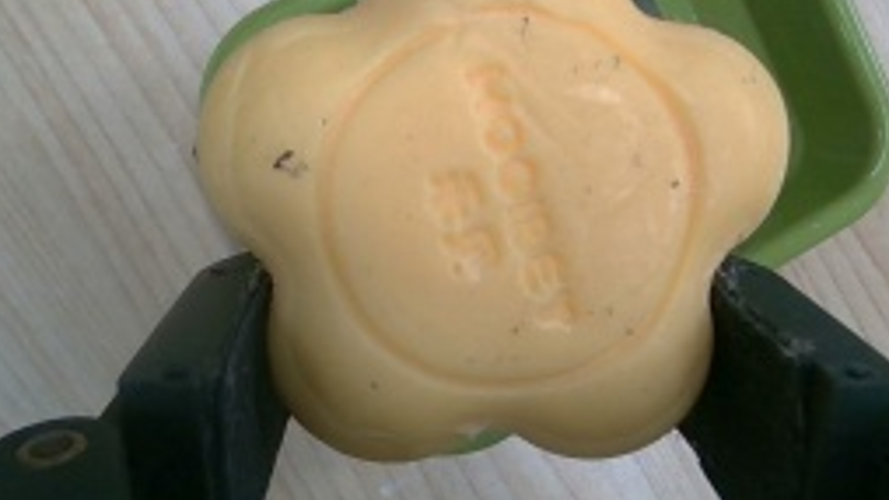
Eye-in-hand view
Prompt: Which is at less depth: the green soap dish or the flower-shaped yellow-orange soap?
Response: the flower-shaped yellow-orange soap

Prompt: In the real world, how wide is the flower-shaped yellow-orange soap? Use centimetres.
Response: 5.2 centimeters

